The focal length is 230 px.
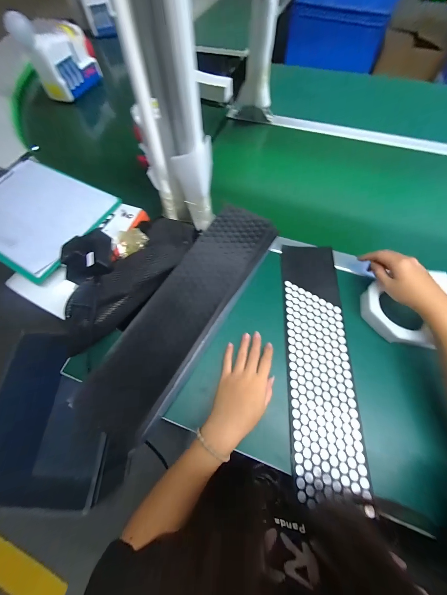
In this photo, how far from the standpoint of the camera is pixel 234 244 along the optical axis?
39.9 cm

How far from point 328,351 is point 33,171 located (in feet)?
2.475

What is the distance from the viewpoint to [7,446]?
762 mm

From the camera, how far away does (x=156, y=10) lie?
22.2cm

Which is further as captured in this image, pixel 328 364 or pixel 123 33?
pixel 328 364

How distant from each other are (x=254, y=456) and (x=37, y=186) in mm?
710

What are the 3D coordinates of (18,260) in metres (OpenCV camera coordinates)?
(-0.366, -0.066, 0.399)

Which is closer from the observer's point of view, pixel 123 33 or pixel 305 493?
pixel 123 33

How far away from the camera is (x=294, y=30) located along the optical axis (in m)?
1.427

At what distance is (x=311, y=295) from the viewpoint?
0.417 metres

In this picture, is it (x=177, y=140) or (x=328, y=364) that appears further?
(x=328, y=364)

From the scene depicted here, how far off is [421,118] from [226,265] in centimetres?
121.8

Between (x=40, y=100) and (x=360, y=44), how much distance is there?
1885mm

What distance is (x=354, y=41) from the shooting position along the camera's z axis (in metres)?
1.428

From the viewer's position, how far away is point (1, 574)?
2.440 ft

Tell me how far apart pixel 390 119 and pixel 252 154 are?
0.751 m

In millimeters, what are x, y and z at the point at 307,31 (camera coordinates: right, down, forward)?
(533, -1686, 1422)

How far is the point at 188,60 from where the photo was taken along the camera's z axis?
25.1cm

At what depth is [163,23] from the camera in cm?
22.7

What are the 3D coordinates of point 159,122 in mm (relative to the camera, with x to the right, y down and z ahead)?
(-92, -250, 318)

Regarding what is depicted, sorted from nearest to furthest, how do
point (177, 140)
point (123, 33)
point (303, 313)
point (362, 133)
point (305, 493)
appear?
point (123, 33)
point (305, 493)
point (177, 140)
point (303, 313)
point (362, 133)

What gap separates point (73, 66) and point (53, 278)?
2.579ft

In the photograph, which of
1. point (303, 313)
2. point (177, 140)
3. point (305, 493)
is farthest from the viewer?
point (303, 313)
